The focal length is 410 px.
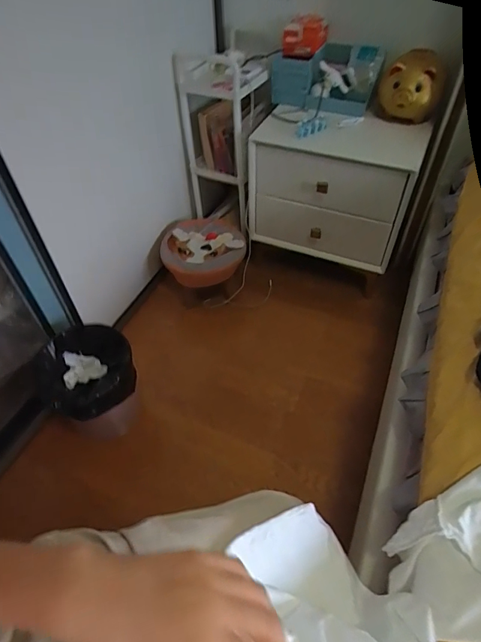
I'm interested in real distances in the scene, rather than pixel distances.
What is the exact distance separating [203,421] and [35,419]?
0.404 meters

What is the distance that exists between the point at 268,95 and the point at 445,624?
1206 mm

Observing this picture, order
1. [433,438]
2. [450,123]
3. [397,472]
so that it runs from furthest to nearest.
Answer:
[450,123]
[397,472]
[433,438]

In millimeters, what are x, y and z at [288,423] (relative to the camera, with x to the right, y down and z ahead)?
(125, 266, 1057)

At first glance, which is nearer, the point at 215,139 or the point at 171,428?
the point at 171,428

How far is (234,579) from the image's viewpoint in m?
0.268

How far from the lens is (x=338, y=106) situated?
112.7 centimetres

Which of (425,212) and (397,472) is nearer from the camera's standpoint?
(397,472)

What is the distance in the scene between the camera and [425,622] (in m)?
0.424

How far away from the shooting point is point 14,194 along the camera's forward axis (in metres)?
0.845

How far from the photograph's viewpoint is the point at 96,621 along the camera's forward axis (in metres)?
0.237

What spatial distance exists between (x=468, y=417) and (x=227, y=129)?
3.262ft

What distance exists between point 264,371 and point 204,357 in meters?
0.186

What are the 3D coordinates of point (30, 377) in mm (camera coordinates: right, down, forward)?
(-505, 135, 981)

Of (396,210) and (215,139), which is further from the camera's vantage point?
(215,139)

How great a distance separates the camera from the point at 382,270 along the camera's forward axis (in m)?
1.178

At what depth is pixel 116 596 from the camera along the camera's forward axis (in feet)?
0.794

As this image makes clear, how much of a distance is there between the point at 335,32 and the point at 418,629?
4.362 ft

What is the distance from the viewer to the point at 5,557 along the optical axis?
0.264m

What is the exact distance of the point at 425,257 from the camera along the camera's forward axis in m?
0.992

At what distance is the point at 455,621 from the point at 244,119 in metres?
1.181

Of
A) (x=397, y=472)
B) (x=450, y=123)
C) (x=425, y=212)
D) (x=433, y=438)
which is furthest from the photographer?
(x=425, y=212)

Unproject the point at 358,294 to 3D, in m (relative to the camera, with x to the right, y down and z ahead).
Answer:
(0.379, -0.084, 1.314)
